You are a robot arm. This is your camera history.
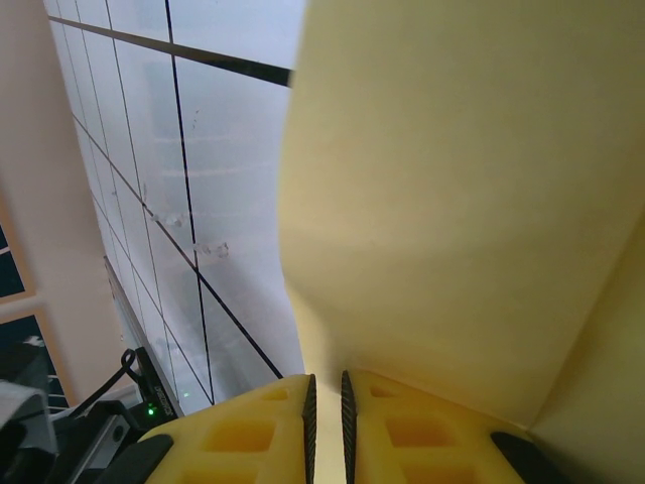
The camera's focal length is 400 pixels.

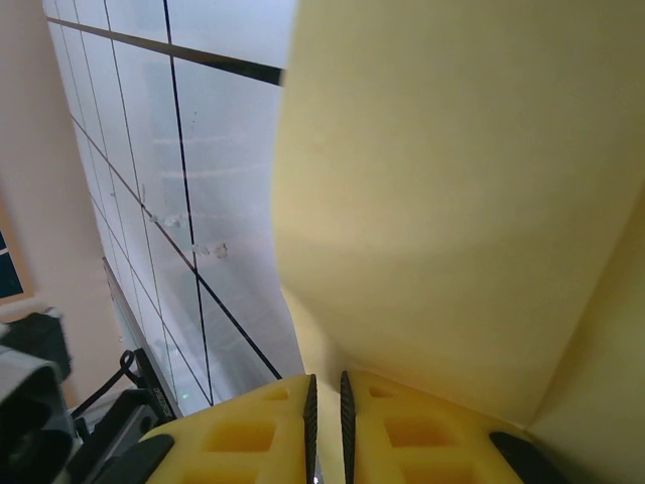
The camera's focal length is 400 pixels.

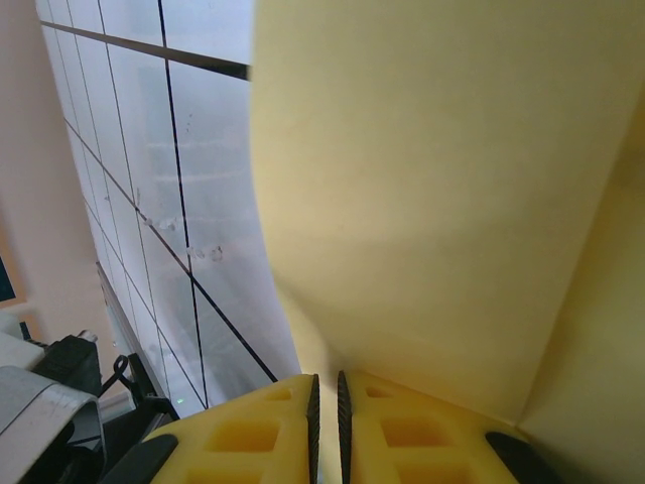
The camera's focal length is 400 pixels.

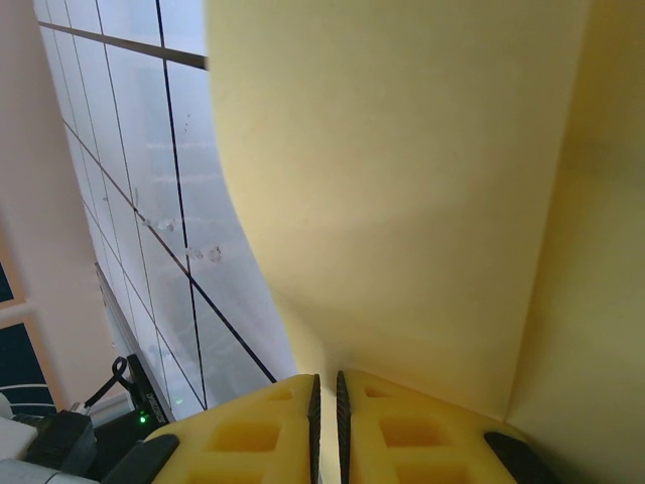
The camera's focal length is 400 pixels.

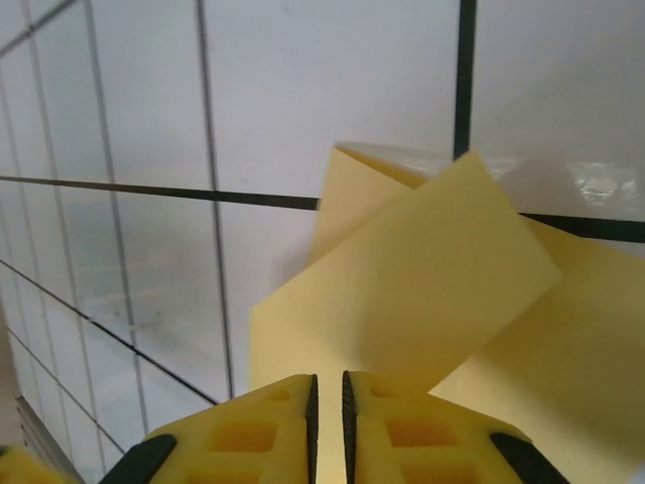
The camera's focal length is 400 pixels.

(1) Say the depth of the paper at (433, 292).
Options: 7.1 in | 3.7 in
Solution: 3.7 in
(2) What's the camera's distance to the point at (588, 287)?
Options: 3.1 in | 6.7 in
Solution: 3.1 in
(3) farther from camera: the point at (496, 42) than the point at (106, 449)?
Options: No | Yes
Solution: No
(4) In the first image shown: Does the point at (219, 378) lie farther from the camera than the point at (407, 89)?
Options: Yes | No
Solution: Yes
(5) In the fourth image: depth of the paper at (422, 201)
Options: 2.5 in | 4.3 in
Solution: 2.5 in
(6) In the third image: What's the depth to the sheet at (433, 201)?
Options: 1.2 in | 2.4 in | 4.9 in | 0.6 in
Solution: 2.4 in
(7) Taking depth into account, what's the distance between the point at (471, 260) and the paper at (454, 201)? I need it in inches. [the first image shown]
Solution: 0.4 in
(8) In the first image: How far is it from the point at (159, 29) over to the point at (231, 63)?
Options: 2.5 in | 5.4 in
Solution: 2.5 in
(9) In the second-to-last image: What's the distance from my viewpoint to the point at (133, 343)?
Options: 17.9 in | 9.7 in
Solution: 17.9 in
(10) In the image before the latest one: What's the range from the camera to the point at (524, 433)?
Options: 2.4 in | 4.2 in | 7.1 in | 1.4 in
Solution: 2.4 in
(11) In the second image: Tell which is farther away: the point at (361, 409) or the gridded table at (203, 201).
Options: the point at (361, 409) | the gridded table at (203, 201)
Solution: the gridded table at (203, 201)
